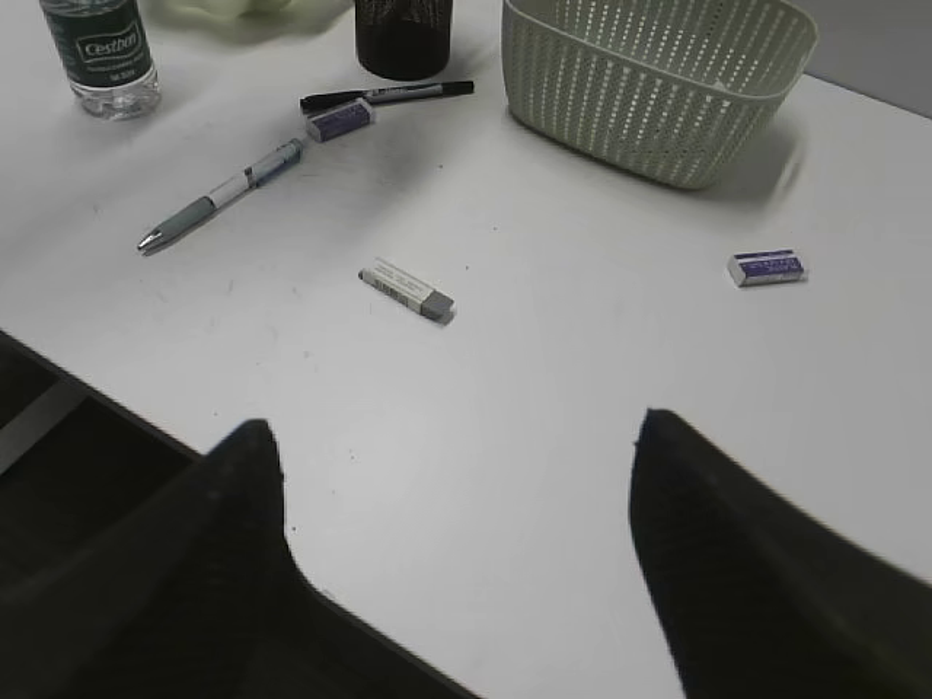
Bucketing x into two bins where bin 0 is the right half, which does the blue-and-white eraser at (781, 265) fall in, column 0 or column 1? column 0
Trimming one side off the image so that the basket at (658, 88) is cut out, which side goes, the right or left? right
